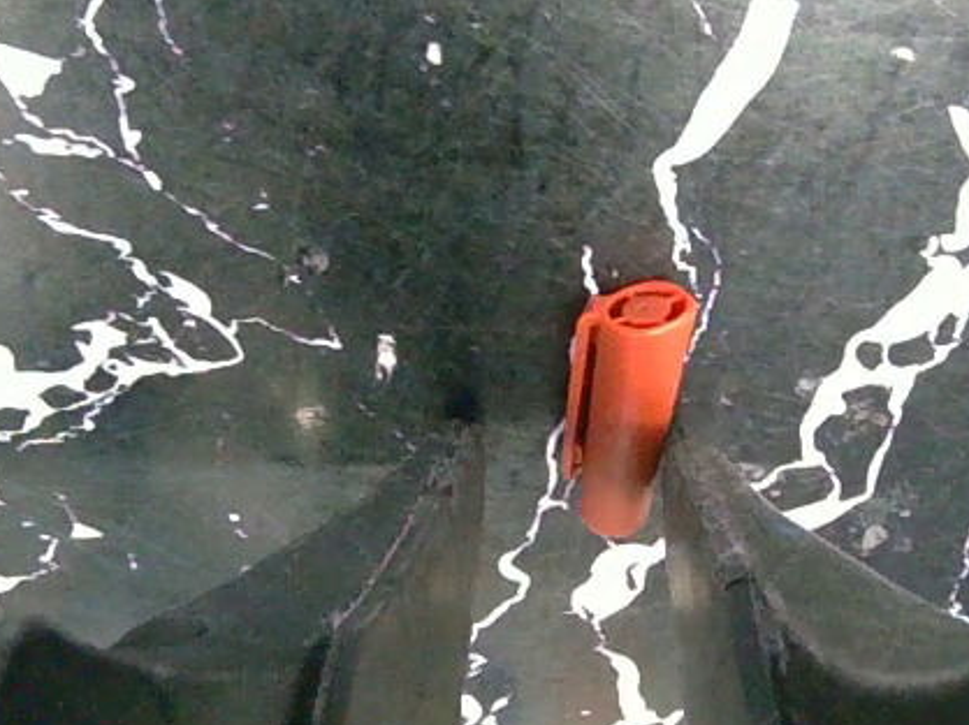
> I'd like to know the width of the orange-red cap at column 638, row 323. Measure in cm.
1.5 centimetres.
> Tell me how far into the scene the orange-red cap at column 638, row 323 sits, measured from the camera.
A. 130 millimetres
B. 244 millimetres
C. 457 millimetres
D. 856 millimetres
A.
